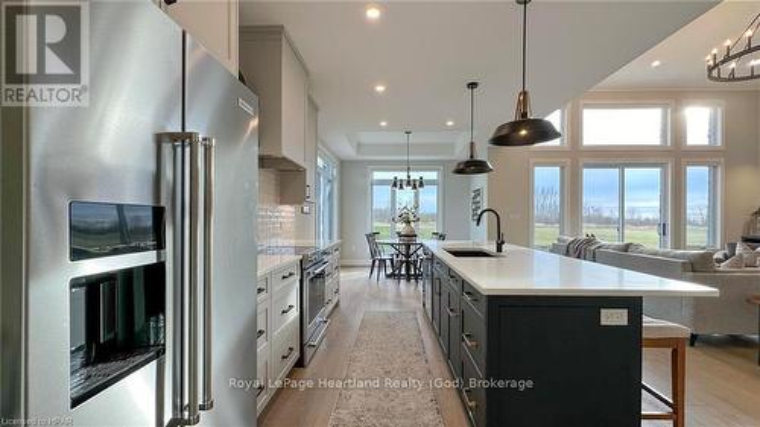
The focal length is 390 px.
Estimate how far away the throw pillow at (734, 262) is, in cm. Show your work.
Endpoints: (720, 264), (744, 263)
Actual size ≈ 24.4 cm
Apparent size = √((744 − 720)² + (264 − 263)²) = 24 px
Depth = focal length × actual size ÷ apparent size = 390 × 24.4 ÷ 24 = 396.5 cm
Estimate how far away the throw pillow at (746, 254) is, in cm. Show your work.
Endpoints: (743, 242), (743, 267)
Actual size ≈ 26.9 cm
Apparent size = 267 − 242 = 25 px
Depth = focal length × actual size ÷ apparent size = 390 × 26.9 ÷ 25 = 419.6 cm
